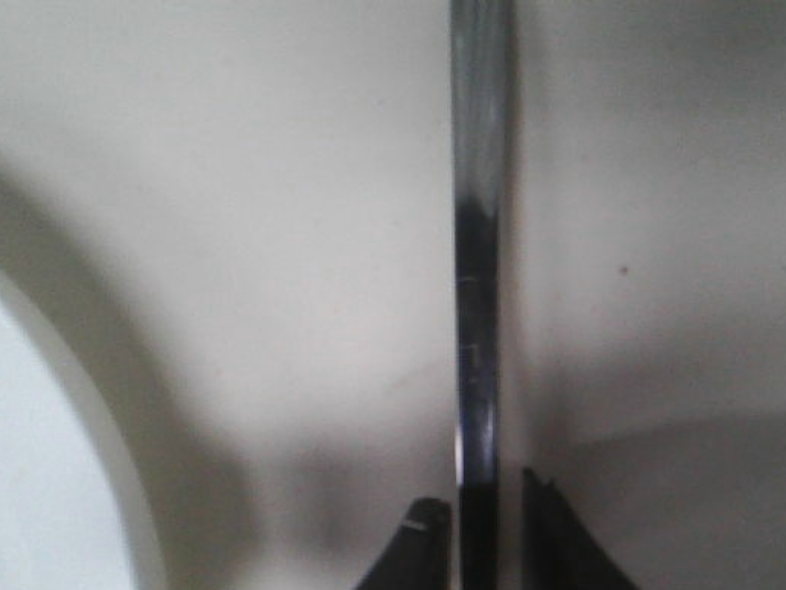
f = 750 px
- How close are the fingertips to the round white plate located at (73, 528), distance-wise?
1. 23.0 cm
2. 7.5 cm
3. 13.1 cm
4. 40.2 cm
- 2.
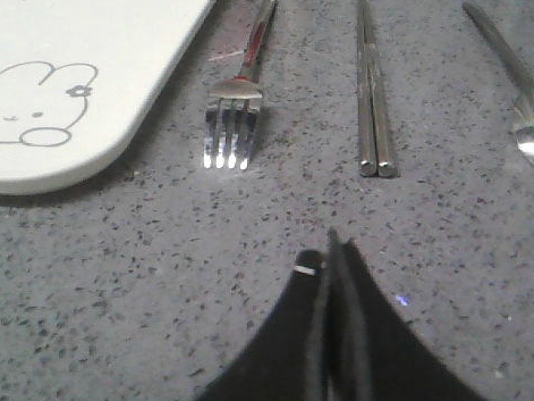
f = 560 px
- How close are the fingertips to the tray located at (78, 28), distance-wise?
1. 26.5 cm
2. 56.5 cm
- 1.
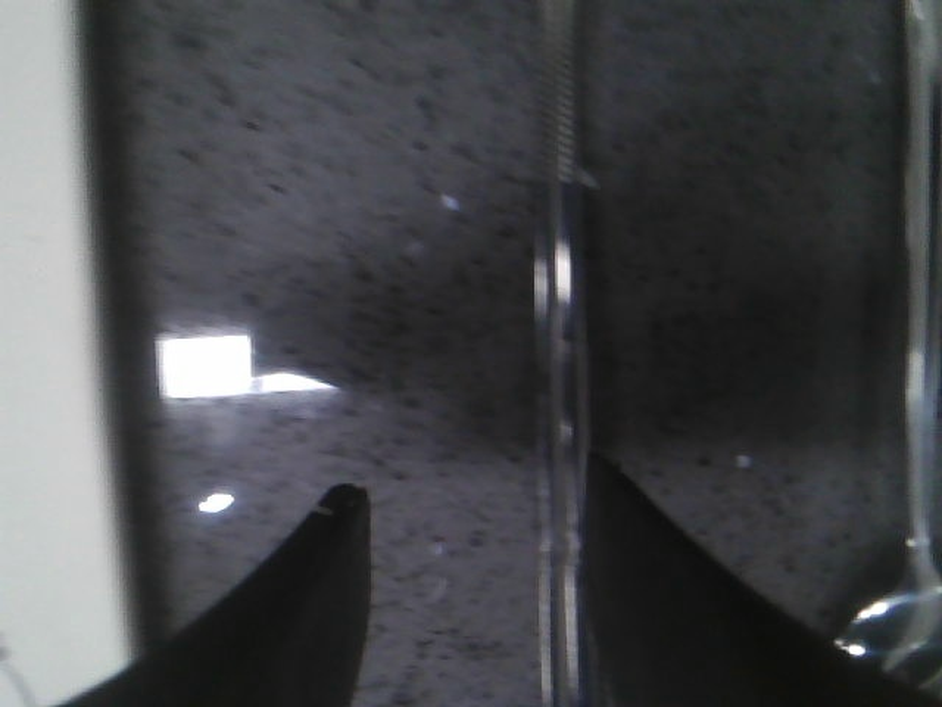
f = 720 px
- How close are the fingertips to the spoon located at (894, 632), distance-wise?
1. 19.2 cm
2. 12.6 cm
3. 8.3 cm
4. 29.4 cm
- 2.
